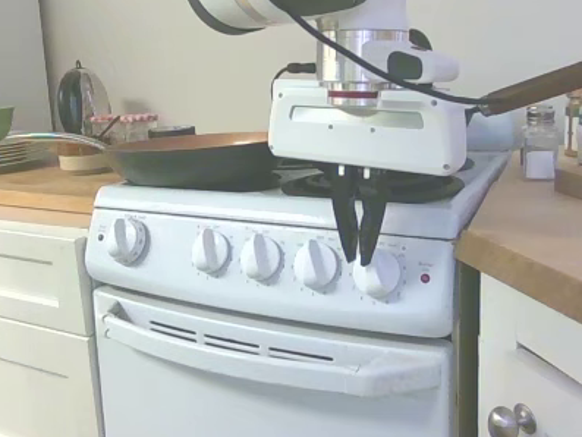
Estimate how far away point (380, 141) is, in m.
0.524
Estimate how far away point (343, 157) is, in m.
0.550
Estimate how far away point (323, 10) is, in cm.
46.8
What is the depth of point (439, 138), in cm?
49.0
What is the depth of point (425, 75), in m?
0.478
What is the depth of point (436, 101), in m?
0.482
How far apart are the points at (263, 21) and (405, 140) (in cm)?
16.1
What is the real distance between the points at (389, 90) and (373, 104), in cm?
2.7
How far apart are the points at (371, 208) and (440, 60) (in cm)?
15.1
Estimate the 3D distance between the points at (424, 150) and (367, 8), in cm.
13.2
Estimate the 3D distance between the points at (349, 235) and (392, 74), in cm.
16.6
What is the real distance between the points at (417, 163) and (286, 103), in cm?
14.9
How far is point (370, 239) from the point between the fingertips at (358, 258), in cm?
2.7
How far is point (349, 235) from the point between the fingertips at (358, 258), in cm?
2.8
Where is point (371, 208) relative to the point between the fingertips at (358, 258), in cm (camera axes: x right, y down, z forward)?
0.9, -5.2, -2.7
